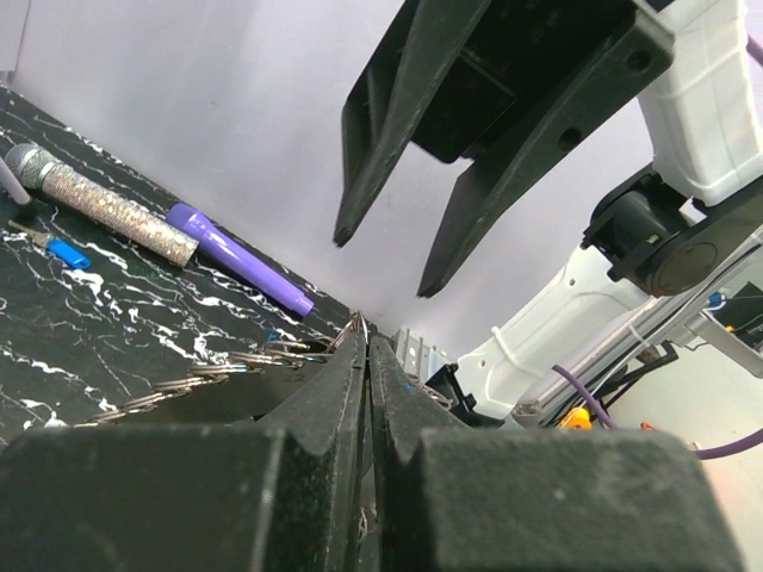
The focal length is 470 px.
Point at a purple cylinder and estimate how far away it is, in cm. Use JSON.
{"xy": [184, 217], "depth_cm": 62.2}
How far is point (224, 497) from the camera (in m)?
0.034
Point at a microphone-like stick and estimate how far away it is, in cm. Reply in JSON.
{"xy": [38, 169], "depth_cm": 53.7}
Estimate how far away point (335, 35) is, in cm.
62.8
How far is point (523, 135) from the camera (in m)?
0.181
